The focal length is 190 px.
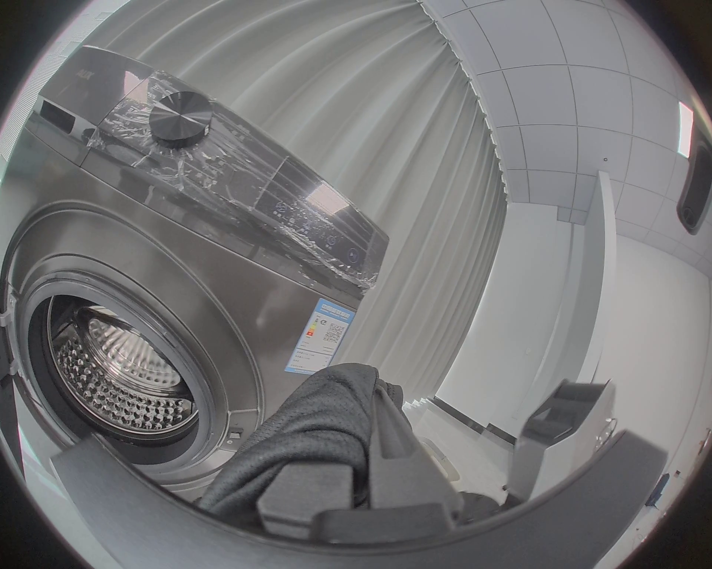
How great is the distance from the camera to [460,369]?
2.01 meters

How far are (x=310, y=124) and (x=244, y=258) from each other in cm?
64.3

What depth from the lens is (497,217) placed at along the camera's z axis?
1.93 meters

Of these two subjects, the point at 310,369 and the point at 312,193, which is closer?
the point at 312,193

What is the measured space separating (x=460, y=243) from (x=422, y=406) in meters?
1.71

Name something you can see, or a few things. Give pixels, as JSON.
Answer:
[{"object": "cloth", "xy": [319, 423]}]

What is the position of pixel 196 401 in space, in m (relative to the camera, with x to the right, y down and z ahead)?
(-0.198, 0.146, 0.173)

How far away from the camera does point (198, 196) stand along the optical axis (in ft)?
0.43

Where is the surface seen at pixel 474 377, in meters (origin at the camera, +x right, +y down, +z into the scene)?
(1.379, 1.081, 1.879)

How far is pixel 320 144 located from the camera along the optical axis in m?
0.60

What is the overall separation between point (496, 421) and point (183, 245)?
2.71 meters

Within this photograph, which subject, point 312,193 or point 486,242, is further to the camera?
point 486,242

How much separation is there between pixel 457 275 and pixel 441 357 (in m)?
0.90

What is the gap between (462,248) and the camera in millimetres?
1411

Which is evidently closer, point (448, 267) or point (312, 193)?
point (312, 193)

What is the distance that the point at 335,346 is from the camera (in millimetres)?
273

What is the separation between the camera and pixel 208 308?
0.549 feet

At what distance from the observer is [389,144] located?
78.3 centimetres
